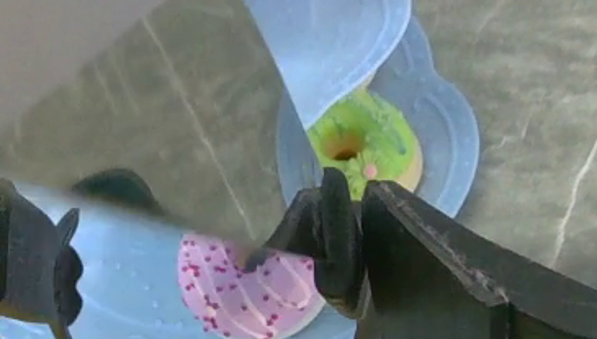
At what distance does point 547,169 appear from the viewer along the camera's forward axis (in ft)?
1.143

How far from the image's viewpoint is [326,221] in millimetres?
117

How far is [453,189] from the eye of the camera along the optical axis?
0.325 meters

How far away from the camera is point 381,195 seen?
12.0 centimetres

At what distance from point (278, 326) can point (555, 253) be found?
0.127 meters

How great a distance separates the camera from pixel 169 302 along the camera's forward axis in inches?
12.74

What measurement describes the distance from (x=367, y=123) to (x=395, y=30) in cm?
8.4

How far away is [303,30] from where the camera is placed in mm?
272

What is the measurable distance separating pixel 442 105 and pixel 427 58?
0.034m

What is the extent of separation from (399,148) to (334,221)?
0.211 meters

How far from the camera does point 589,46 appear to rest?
0.386 metres

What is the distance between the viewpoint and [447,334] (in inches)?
3.46

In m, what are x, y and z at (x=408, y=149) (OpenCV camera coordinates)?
(0.048, -0.009, 0.326)

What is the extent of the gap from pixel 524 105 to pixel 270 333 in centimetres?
17.8

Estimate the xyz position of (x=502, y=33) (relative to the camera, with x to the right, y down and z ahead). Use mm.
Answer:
(111, -75, 398)

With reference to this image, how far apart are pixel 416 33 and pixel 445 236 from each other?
1.001 feet

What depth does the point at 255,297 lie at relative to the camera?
287 millimetres

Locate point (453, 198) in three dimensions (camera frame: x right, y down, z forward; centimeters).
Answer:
(6.7, 1.2, 32.1)
